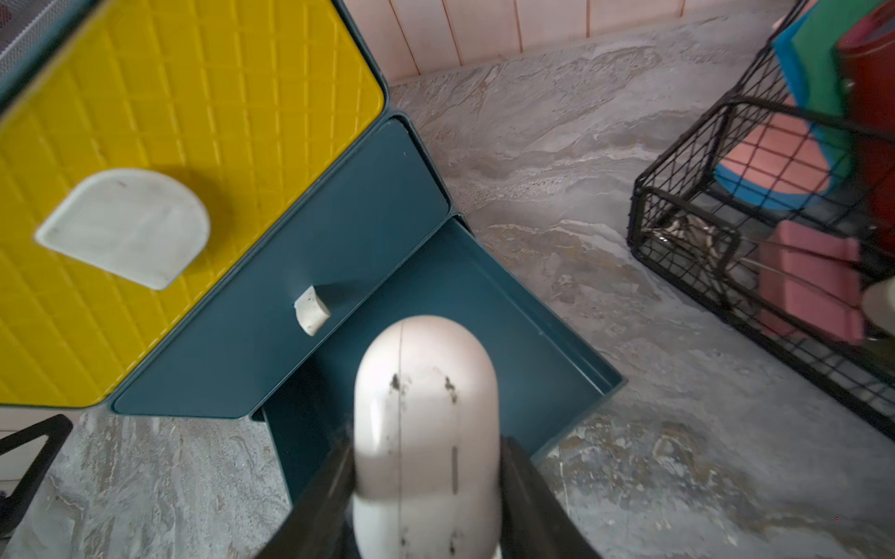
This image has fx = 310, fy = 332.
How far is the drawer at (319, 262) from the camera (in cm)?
15.2
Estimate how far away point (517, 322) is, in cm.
22.1
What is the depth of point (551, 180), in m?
0.261
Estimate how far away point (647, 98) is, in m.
0.250
